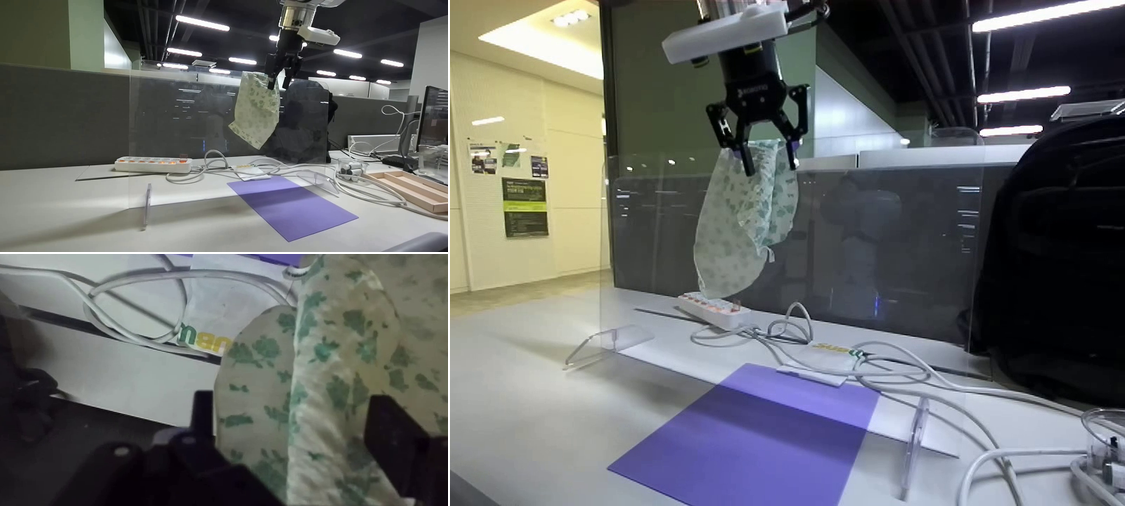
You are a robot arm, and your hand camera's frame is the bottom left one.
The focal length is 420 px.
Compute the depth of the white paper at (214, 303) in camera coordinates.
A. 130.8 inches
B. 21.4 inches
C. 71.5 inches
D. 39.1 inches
B.
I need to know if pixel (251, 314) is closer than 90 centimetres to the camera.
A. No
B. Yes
B.
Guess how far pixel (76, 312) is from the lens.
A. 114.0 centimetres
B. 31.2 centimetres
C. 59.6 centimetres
C.
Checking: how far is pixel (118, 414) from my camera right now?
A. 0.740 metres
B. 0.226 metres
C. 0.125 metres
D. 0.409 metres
A.
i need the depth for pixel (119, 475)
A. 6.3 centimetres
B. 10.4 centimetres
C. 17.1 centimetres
B.
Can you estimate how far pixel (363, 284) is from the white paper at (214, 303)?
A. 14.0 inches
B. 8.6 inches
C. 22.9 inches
A.
